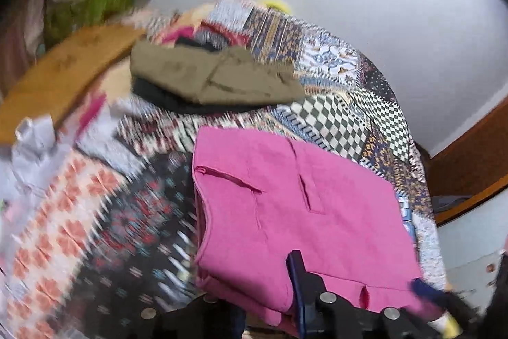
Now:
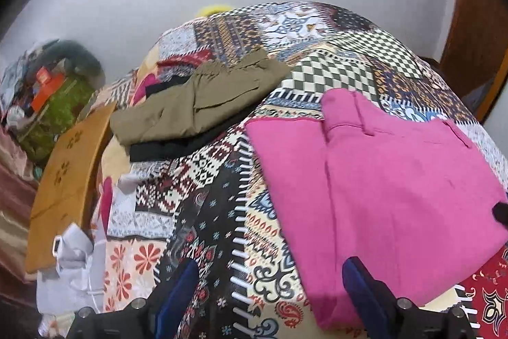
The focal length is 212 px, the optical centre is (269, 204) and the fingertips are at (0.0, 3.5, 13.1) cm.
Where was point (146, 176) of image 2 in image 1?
[138, 112]
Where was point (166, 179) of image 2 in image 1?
[152, 125]
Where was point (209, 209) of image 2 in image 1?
[182, 171]
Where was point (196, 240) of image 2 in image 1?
[157, 190]
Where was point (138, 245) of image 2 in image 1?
[99, 168]
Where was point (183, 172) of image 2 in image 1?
[170, 127]
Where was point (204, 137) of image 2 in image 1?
[201, 108]
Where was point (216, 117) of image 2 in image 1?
[222, 98]
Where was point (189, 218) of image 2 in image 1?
[158, 170]
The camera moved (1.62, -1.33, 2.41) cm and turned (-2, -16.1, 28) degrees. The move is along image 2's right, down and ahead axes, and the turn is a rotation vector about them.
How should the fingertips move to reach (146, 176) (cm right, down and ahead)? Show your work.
Match in image 1: (138, 112)
Lens distortion: too large to triangulate
Estimated depth ≈ 26.6 cm
Right of the camera ≈ -17.8 cm
Down from the camera ≈ -4.1 cm
Offset = (right, down, depth) - fingertips = (-17.8, -4.1, 26.6) - (0.0, 3.5, 13.1) = (-17.8, -7.6, 13.5) cm
If I closed now, would that point be between the fingertips? no
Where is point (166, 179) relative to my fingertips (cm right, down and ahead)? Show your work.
Match in image 1: (152, 125)
Lens distortion: too large to triangulate
Estimated depth ≈ 28.4 cm
Right of the camera ≈ -15.3 cm
Down from the camera ≈ -3.6 cm
Offset = (right, down, depth) - fingertips = (-15.3, -3.6, 28.4) - (0.0, 3.5, 13.1) = (-15.3, -7.1, 15.3) cm
If I closed now, would that point be between the fingertips? no
